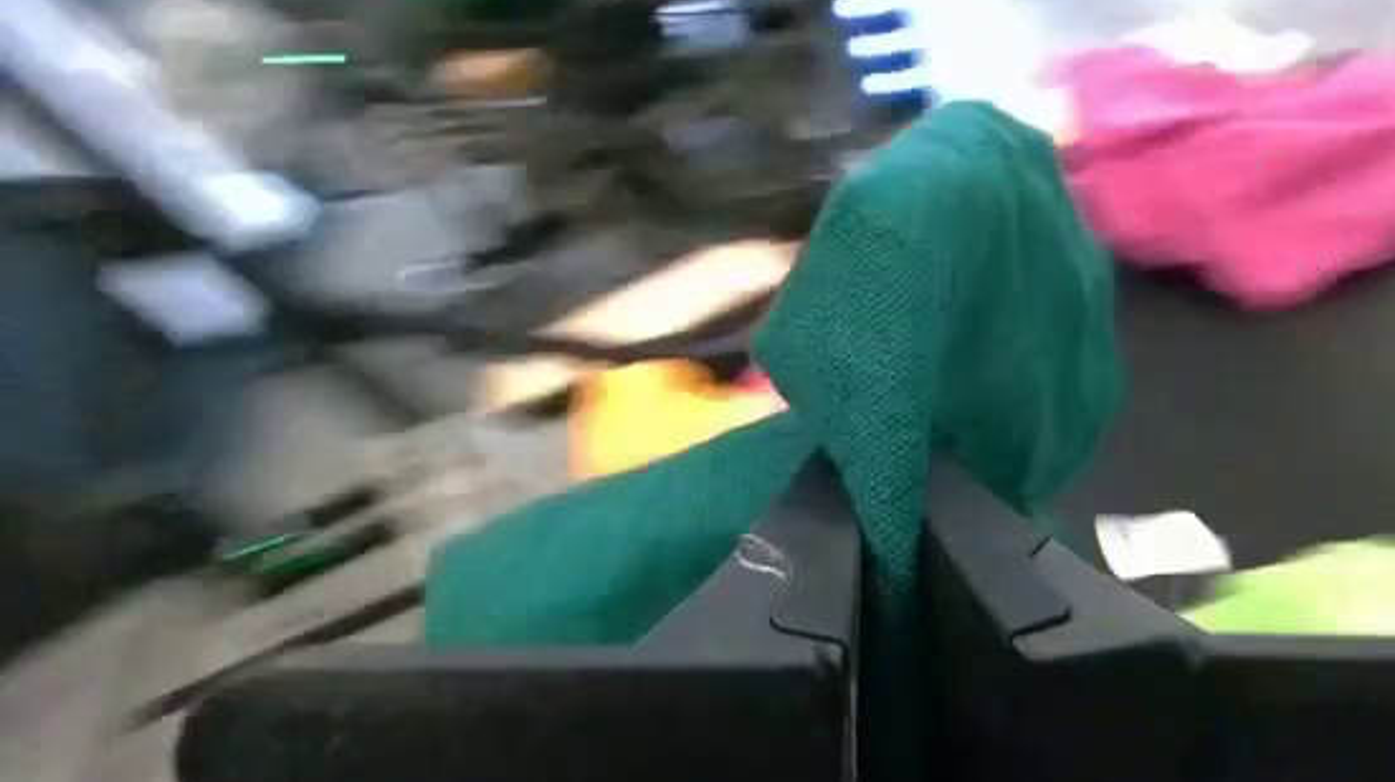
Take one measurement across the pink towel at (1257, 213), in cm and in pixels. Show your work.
True size ≈ 16.0 cm
Edge pixels: (1255, 307), (1260, 77)
Size in pixels = √((1260 - 1255)² + (307 - 77)²) = 230 px
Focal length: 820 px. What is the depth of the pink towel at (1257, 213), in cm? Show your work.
Depth = focal length × true size / size in pixels = 820 × 16.0 / 230 = 57.0 cm
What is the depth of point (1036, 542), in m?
0.074
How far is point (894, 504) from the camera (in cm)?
8.4
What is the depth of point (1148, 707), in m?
0.043
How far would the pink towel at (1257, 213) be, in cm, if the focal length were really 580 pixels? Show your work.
Depth = focal length × true size / size in pixels = 580 × 16.0 / 230 = 40.3 cm
